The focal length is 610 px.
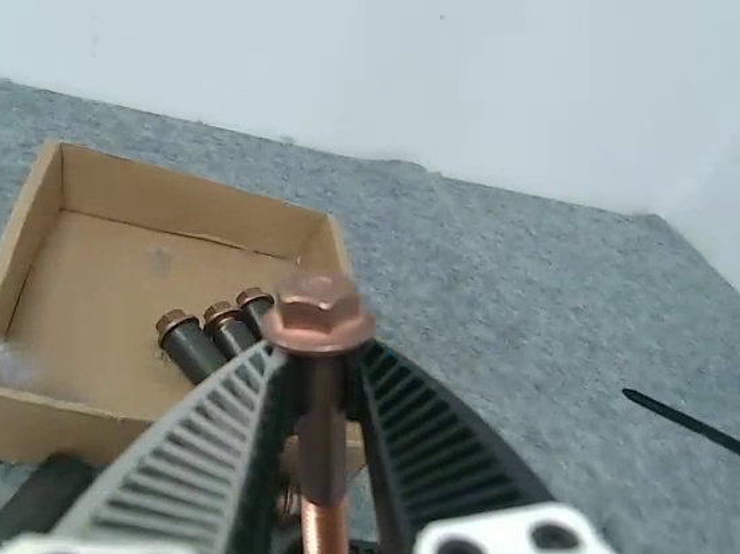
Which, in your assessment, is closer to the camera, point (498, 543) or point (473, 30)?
point (498, 543)

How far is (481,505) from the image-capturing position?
0.269 ft

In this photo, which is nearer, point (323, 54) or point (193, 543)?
point (193, 543)

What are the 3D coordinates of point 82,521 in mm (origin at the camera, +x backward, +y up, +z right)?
(-78, -31, -37)

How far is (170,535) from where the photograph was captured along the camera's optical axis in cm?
7.8

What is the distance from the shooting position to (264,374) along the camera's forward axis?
11.0 centimetres

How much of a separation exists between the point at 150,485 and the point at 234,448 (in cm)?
1.3

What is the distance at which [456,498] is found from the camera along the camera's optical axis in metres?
0.084

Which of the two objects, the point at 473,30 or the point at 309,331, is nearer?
the point at 309,331

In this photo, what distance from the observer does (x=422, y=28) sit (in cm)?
49.4

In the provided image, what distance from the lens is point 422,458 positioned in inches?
3.60

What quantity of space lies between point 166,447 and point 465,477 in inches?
1.73

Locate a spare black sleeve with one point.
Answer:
[28, 506]

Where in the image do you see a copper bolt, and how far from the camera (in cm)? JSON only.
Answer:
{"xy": [319, 339], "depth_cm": 11.1}

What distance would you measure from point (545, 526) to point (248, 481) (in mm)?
40

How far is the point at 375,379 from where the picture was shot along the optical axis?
0.356ft

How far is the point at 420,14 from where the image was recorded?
484 mm

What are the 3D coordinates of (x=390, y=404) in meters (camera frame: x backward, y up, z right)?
(-0.103, -0.022, 0.003)
